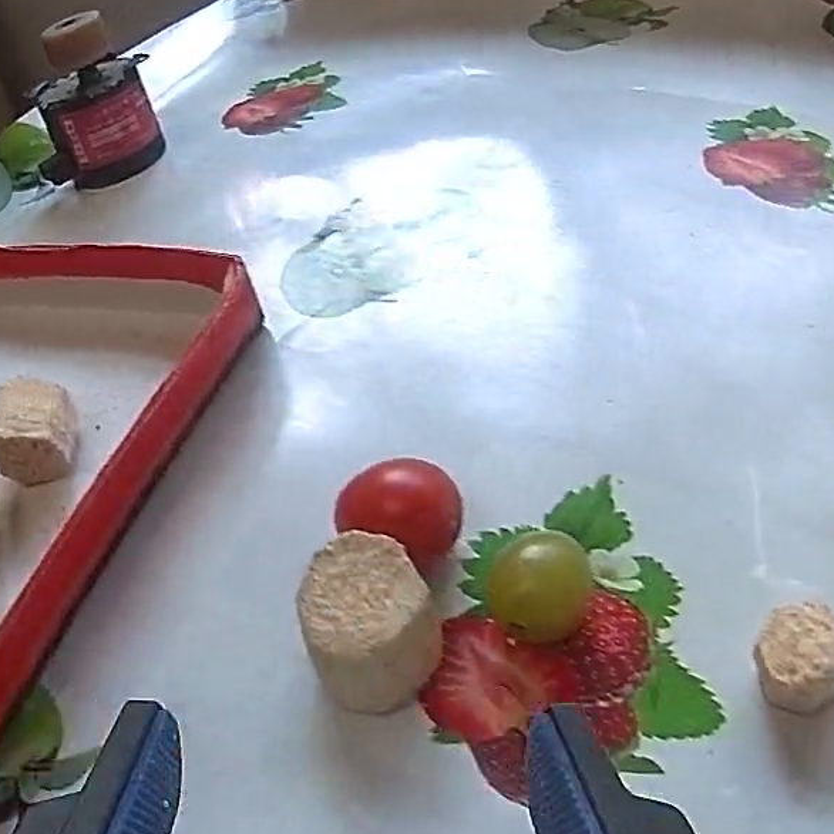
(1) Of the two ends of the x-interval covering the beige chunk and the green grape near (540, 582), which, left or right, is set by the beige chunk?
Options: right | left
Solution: left
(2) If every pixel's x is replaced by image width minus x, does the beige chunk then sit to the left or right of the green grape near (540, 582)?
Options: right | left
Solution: right
